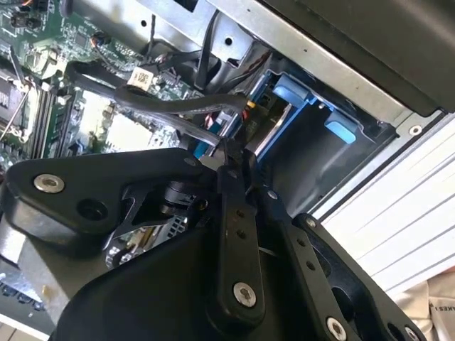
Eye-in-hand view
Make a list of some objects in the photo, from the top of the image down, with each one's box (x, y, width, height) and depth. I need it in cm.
green motherboard: [0, 0, 201, 173], 31.6 cm
black cable: [194, 10, 25, 81], 20.9 cm
black cable: [144, 14, 12, 46], 28.3 cm
black cable: [92, 44, 40, 30], 28.9 cm
black cable: [158, 50, 43, 21], 26.1 cm
blue drive bracket: [273, 75, 36, 33], 13.5 cm
blue drive bracket: [325, 110, 33, 34], 13.7 cm

